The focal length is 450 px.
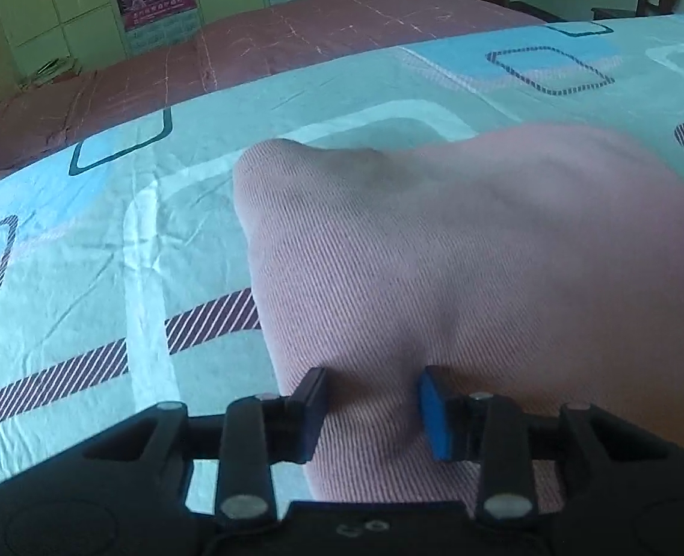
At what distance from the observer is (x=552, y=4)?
100.61 inches

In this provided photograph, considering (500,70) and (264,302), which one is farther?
(500,70)

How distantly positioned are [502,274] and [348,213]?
2.79 inches

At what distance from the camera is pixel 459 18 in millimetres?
1131

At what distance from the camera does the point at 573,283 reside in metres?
0.17

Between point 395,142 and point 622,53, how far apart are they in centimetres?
36.3

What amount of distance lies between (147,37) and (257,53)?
1239 mm

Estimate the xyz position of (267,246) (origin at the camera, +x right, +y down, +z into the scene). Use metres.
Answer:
(-0.033, -0.014, 0.196)

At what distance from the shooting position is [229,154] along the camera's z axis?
32.8 cm

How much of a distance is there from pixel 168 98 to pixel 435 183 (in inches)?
46.65

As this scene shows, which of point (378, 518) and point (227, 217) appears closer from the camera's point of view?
point (378, 518)

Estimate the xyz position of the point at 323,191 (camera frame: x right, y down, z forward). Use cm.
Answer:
(-0.9, -4.1, 21.0)

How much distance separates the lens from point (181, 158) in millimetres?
334

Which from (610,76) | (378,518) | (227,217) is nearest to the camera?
(378,518)

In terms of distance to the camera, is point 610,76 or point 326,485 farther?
point 610,76

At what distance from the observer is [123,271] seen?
0.26 m

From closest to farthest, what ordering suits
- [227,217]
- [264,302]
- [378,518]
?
[378,518]
[264,302]
[227,217]

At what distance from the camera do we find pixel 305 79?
0.41 metres

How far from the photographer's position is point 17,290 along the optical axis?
256mm

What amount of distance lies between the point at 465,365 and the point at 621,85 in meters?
0.39

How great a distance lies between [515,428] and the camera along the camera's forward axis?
8.4cm

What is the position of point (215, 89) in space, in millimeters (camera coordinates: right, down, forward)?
(-329, -475, 1045)

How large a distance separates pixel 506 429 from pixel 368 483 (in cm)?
6.4
